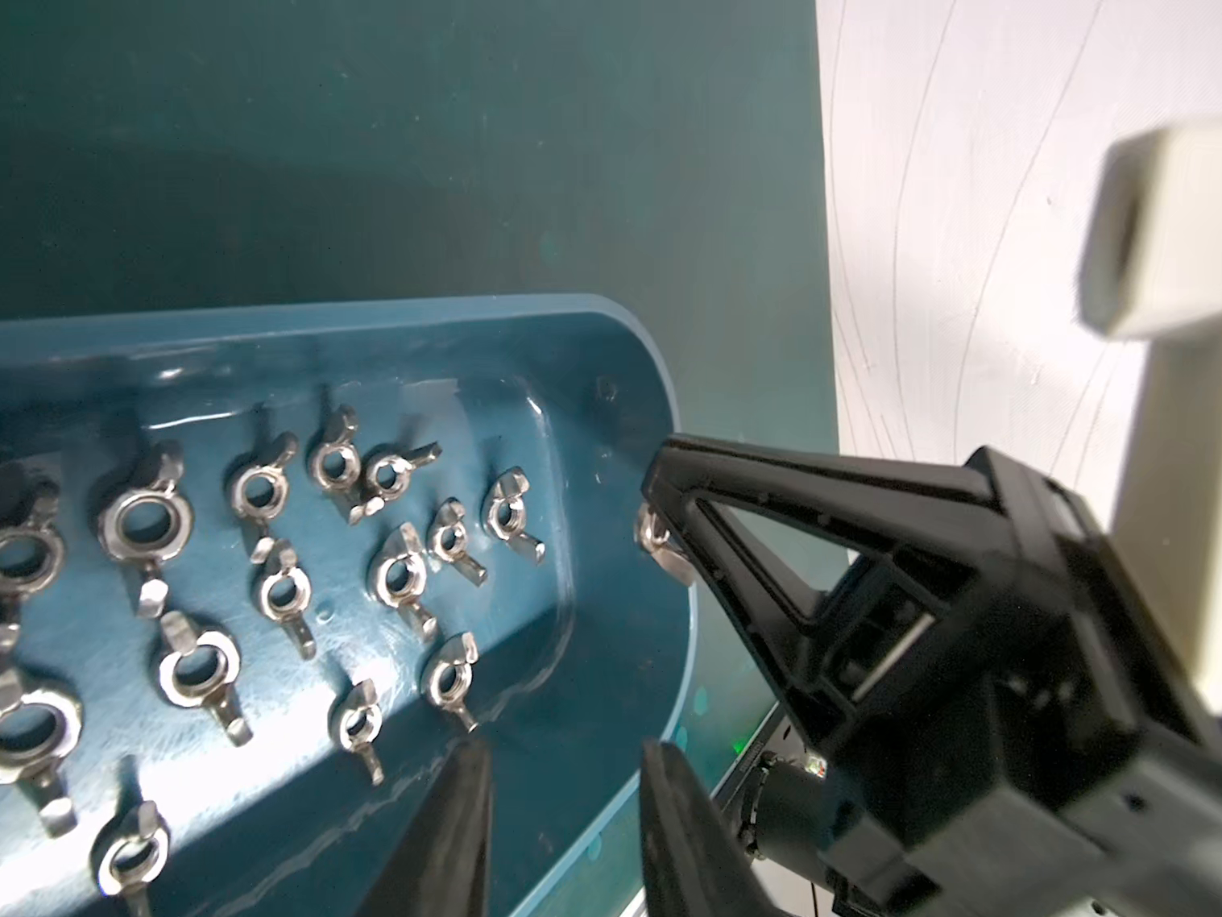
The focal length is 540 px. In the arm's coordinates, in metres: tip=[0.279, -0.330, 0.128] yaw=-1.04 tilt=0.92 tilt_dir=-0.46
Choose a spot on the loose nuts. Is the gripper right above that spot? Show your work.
Loose nuts: at (142, 524)
Going straight down, the gripper lands at: (309, 638)
Error right in the picture ≈ -0.042 m
Error up in the picture ≈ 0.037 m
Picture right, in the arm's axes = (cos(yaw), sin(yaw)) = (cos(-1.04), sin(-1.04)) = (0.506, -0.862)
Picture up, in the arm's axes = (-sin(yaw), cos(yaw)) = (0.862, 0.506)
Move = error right · picture right + error up · picture up = -0.042 · (0.506, -0.862) + 0.037 · (0.862, 0.506) = (0.011, 0.055) m
Goal = tip + move = (0.279, -0.330) + (0.011, 0.055) = (0.290, -0.275) m
Length of the move = √(0.011² + 0.055²) = 0.056 m
Lined up (within 0.02 m)? 0.056 ≥ 0.02, so no
